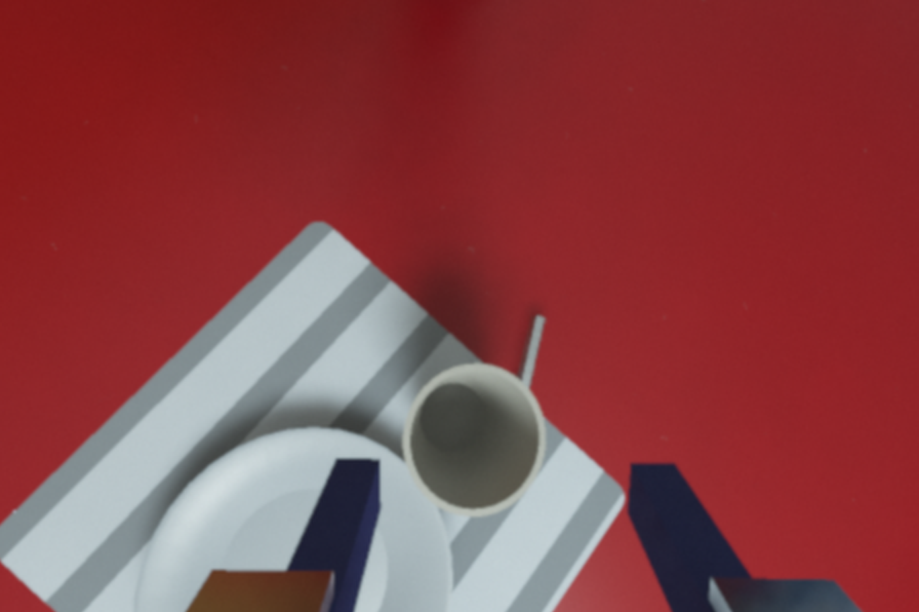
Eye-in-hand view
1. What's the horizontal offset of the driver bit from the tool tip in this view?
Right: 0.030m
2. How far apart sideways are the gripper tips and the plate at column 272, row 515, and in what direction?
Left: 0.119m
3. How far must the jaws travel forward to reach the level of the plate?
0.134m
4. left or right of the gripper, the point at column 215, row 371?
Left
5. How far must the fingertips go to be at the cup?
0.186m
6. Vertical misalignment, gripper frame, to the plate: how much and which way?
Down: 0.113m
